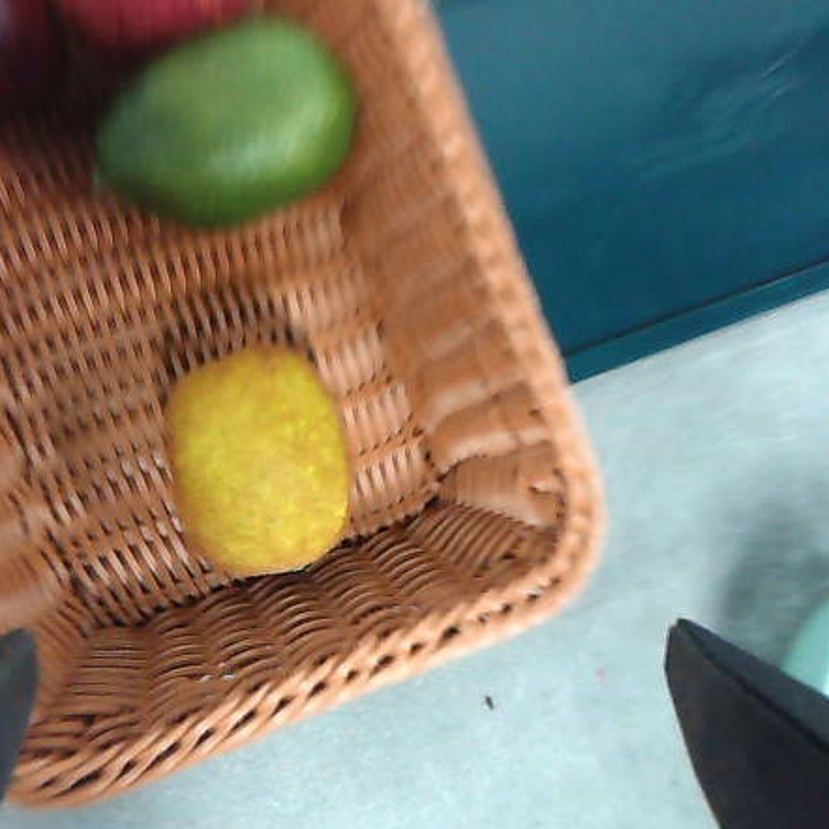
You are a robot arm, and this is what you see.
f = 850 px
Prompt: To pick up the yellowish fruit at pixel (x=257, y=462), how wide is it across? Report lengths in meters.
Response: It measures about 0.053 m.

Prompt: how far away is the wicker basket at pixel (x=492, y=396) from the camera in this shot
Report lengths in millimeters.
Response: Maybe 268 mm.

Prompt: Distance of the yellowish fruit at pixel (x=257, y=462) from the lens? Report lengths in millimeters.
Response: Around 247 mm.

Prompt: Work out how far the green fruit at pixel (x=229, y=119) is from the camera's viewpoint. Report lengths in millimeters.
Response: Roughly 251 mm from the viewpoint.

